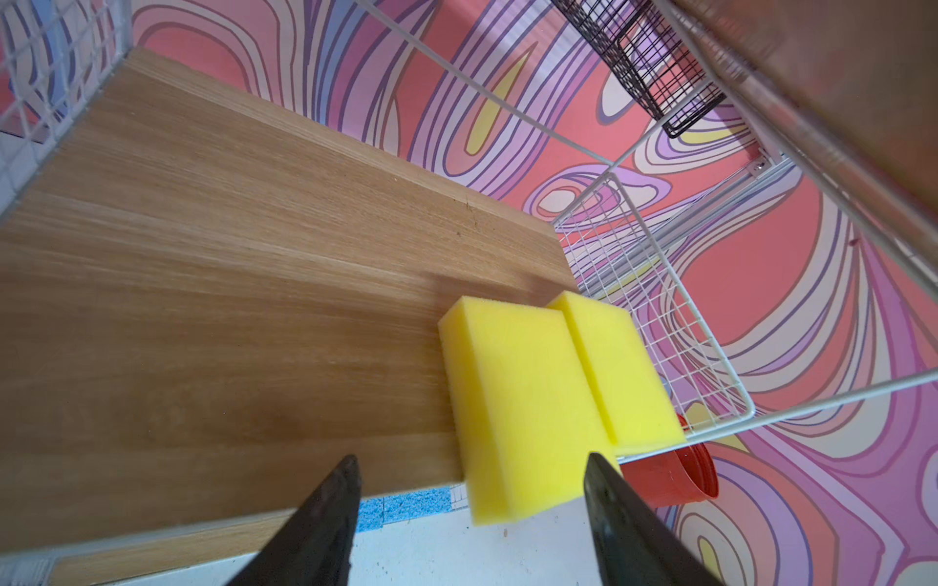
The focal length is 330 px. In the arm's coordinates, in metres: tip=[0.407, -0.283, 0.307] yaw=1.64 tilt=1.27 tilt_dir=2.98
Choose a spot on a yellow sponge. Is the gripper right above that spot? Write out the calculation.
Yellow sponge: at (640, 420)
Going straight down, the gripper lands at: (398, 504)
Offset right in the picture ≈ 0.118 m
Offset up in the picture ≈ 0.042 m
Picture right, in the arm's axes = (cos(yaw), sin(yaw)) = (cos(1.64), sin(1.64)) = (-0.069, 0.998)
Picture up, in the arm's axes = (-sin(yaw), cos(yaw)) = (-0.998, -0.069)
Move = offset right · picture right + offset up · picture up = 0.118 · (-0.069, 0.998) + 0.042 · (-0.998, -0.069) = (-0.050, 0.115) m
Goal = tip + move = (0.407, -0.283) + (-0.050, 0.115) = (0.357, -0.168) m
Distance to move = √((-0.050)² + 0.115²) = 0.125 m
Lined up (within 0.02 m)? 0.125 ≥ 0.02, so no
